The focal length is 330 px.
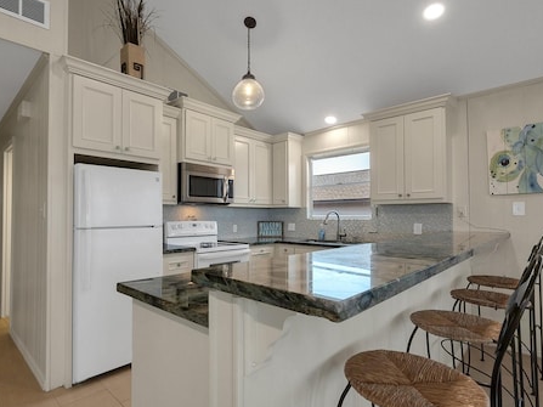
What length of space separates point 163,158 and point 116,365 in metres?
2.00

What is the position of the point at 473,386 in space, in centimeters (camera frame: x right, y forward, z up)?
(59, 107, -55)

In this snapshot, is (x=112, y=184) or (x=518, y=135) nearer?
(x=112, y=184)

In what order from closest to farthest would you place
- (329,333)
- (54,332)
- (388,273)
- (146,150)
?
(388,273), (329,333), (54,332), (146,150)

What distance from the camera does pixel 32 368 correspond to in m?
2.35

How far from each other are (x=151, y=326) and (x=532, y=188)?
3420mm

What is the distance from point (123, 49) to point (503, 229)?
3808 millimetres

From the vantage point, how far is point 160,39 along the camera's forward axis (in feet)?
12.8

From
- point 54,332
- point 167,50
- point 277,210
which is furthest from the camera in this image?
point 277,210

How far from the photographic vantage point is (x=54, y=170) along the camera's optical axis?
7.21ft

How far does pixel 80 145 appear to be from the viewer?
2.31 m

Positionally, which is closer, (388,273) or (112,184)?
(388,273)

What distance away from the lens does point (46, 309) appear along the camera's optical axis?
213 centimetres

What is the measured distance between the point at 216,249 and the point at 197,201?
0.61 metres

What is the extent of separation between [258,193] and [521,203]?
2711mm

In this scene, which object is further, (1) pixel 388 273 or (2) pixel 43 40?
(2) pixel 43 40

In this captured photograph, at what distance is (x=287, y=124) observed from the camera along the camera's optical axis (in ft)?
15.1

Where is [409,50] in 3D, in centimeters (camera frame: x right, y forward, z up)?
(122, 322, 138)

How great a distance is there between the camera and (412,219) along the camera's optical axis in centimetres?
386

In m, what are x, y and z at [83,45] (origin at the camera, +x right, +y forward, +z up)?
(-1.90, 3.13, 1.59)

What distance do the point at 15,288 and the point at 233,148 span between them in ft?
9.18

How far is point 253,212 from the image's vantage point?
4.93 metres

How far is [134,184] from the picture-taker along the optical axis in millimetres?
2548
